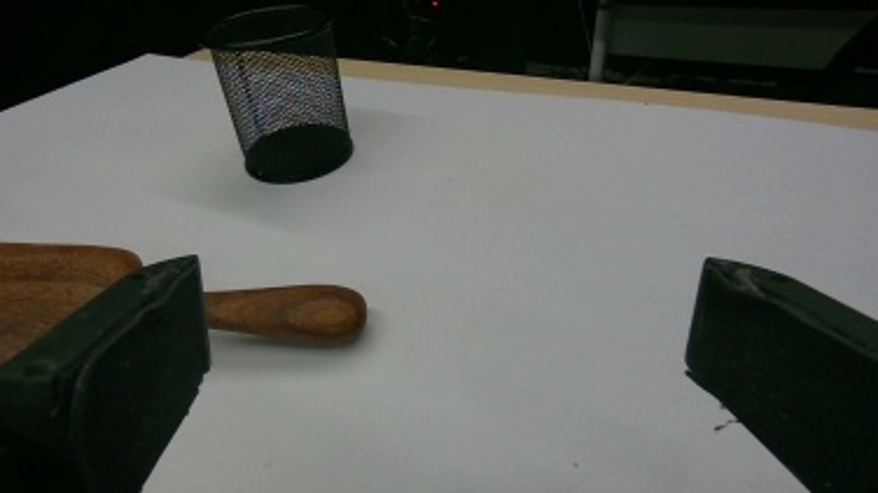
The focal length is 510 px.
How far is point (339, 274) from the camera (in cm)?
27.4
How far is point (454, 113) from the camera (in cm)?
42.3
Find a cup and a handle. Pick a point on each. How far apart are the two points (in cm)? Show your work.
Cup: at (272, 45), depth ~ 29.9 cm
Handle: at (314, 316), depth ~ 22.1 cm
Offset in the image plane ~ 15.3 cm
Depth offset = 29.9 - 22.1 = 7.8 cm
Distance = sqrt(offset in the image plane**2 + depth offset**2) = sqrt(15.3**2 + 7.8**2) = 17.2 cm
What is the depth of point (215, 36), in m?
0.336
